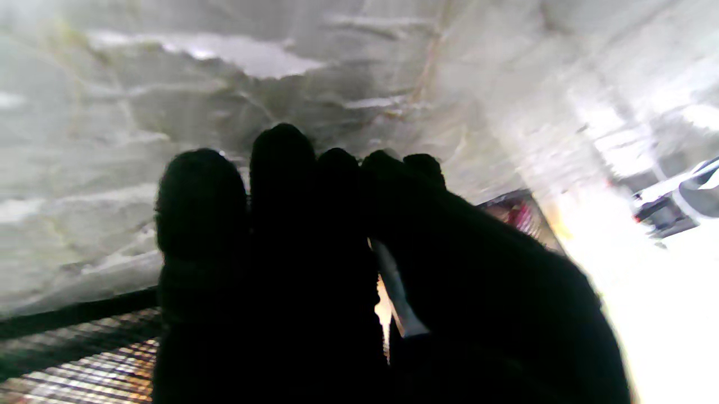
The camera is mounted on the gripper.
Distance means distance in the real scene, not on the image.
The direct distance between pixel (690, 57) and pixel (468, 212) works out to 14.0 centimeters.
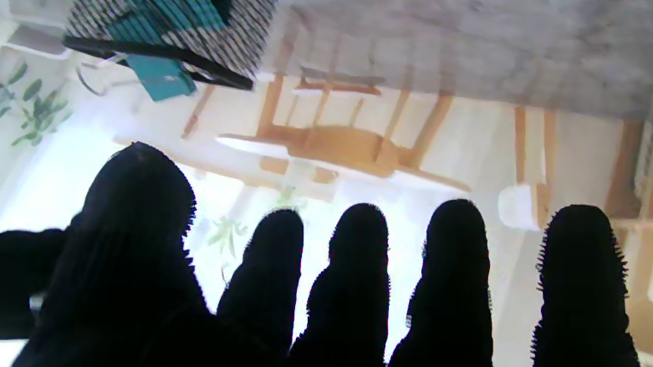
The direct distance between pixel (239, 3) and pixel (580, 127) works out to 40.6 centimeters.
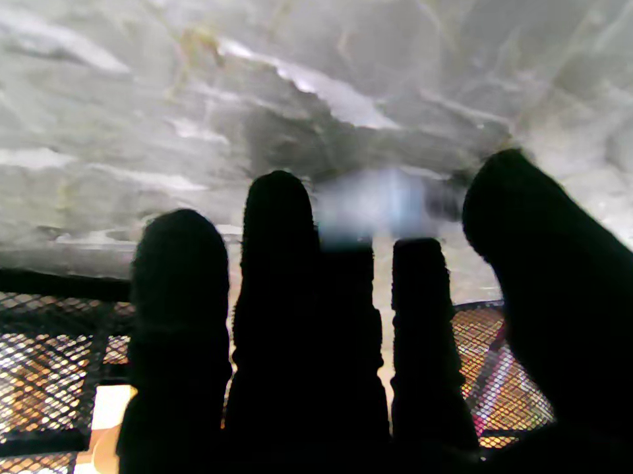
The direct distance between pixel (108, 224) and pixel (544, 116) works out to 12.2 centimeters.
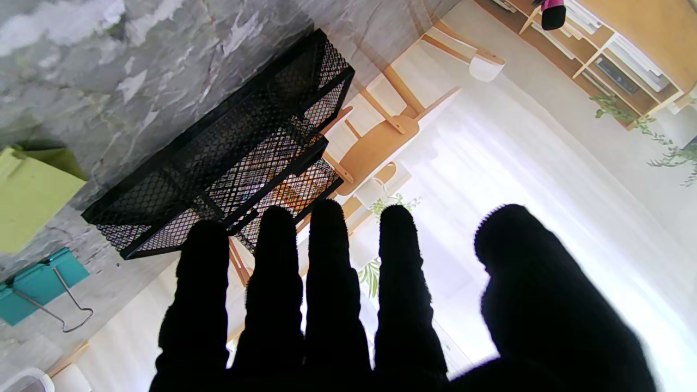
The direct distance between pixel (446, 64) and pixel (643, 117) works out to 31.2 centimeters.
